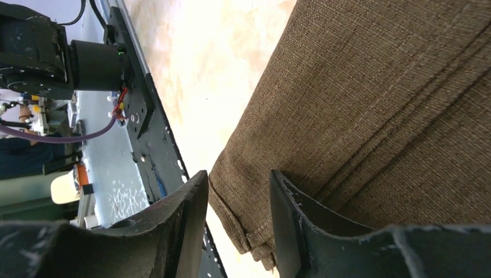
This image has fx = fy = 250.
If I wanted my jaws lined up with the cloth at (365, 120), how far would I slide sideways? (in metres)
right by 0.054 m

